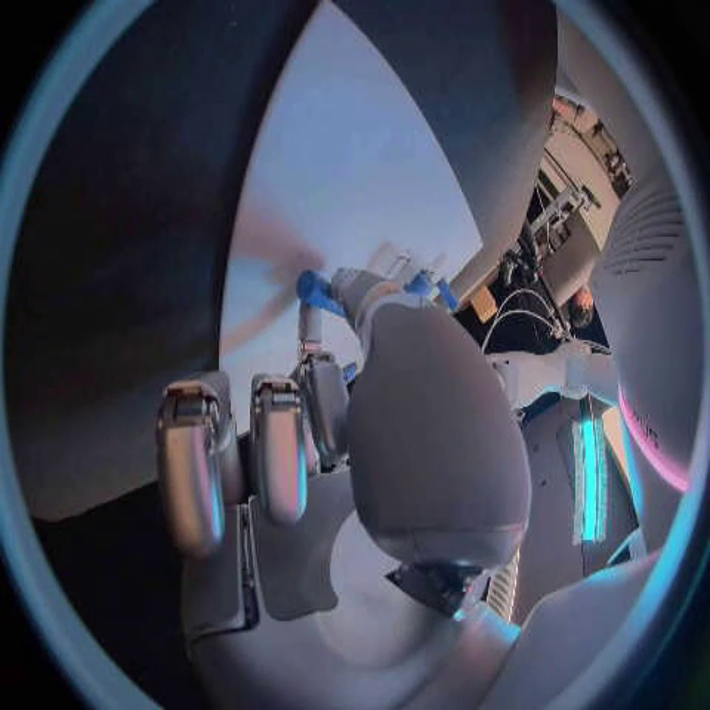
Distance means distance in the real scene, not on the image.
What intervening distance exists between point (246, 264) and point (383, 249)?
4.03 inches

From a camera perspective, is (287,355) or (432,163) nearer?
(432,163)

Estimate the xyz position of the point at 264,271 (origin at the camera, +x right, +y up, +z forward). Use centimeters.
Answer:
(-4.6, 3.5, 9.6)

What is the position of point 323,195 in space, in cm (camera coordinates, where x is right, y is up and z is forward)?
(-1.3, 6.0, 8.2)

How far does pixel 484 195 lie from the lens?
16.7cm

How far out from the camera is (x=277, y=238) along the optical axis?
0.283ft

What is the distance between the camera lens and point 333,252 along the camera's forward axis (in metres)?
0.118

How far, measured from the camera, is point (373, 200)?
10.2cm

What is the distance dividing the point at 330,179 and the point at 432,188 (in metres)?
0.086

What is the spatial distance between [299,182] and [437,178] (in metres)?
0.101

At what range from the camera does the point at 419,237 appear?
0.161m

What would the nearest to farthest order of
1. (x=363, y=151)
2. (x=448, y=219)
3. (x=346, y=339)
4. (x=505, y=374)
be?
(x=363, y=151), (x=448, y=219), (x=346, y=339), (x=505, y=374)

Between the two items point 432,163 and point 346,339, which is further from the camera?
point 346,339

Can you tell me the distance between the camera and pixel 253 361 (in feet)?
0.517

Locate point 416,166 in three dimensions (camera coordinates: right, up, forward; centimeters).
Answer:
(3.9, 9.0, 9.5)

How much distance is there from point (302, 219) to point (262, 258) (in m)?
0.025

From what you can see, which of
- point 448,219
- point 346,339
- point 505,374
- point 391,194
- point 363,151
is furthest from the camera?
point 505,374

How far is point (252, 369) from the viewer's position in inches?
6.53

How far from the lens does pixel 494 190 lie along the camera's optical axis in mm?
167

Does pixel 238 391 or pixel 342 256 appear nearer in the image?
pixel 342 256

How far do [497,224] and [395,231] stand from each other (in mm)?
281

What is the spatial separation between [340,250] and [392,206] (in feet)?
0.136

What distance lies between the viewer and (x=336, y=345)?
0.825 ft
